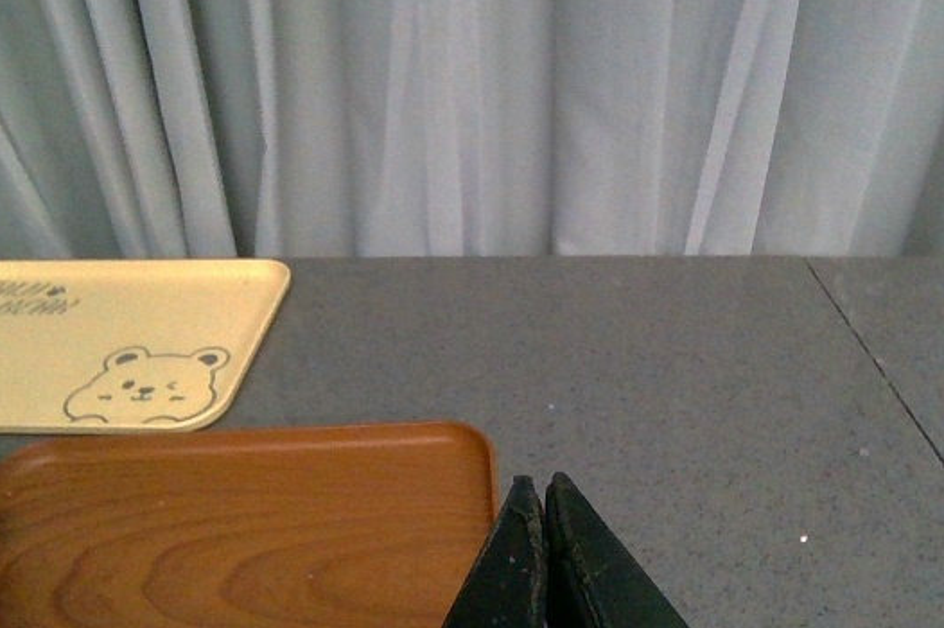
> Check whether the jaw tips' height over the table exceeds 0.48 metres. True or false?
False
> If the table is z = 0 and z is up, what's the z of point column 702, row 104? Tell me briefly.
It's 0.150 metres up.
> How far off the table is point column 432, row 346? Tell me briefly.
It's 0.000 metres up.
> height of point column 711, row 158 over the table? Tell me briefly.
Its height is 0.105 metres.
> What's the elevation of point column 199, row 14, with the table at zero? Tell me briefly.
Its height is 0.215 metres.
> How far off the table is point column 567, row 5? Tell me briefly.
It's 0.223 metres up.
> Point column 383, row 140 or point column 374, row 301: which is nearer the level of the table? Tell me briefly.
Point column 374, row 301 is lower.
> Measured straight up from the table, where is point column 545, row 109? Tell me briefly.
Its height is 0.137 metres.
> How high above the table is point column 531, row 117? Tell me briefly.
Its height is 0.128 metres.
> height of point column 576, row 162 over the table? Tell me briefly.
Its height is 0.098 metres.
